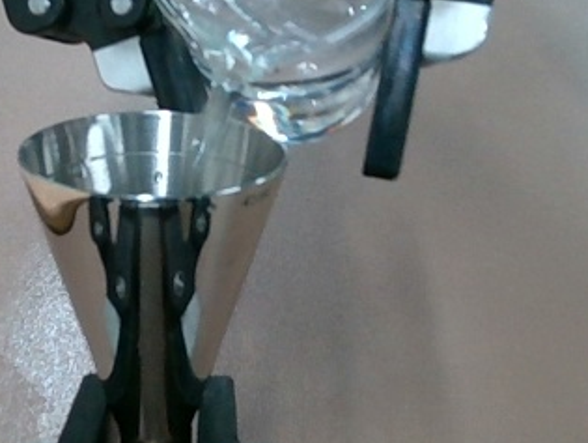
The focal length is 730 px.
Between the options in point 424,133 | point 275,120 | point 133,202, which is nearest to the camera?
point 133,202

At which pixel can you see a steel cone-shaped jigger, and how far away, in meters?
(150, 178), 0.151 meters

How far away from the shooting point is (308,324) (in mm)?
289

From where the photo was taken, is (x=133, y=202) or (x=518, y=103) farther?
(x=518, y=103)

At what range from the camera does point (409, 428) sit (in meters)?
0.26

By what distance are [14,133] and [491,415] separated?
0.24 metres

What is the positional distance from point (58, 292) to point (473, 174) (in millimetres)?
258

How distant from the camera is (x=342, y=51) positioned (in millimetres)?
153

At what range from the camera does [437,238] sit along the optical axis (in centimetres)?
36.3

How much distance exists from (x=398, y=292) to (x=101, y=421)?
0.640 feet

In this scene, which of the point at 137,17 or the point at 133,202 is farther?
the point at 137,17

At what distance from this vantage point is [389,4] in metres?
0.15

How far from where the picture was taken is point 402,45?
0.538 ft

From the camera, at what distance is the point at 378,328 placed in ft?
0.98

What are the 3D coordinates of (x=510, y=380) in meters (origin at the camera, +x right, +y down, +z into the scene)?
(0.081, 0.059, 0.295)

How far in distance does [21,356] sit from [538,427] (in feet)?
0.60

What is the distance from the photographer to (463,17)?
0.17m

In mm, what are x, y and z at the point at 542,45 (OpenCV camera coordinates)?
(224, -161, 677)
